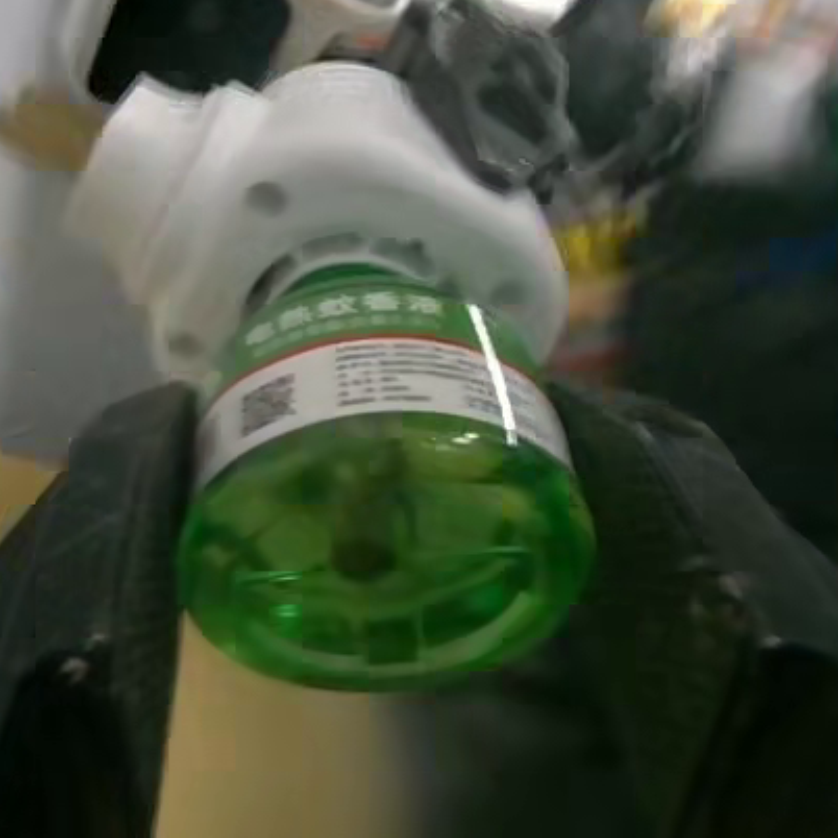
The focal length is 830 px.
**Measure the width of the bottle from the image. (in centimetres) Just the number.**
3.9

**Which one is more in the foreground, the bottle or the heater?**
bottle

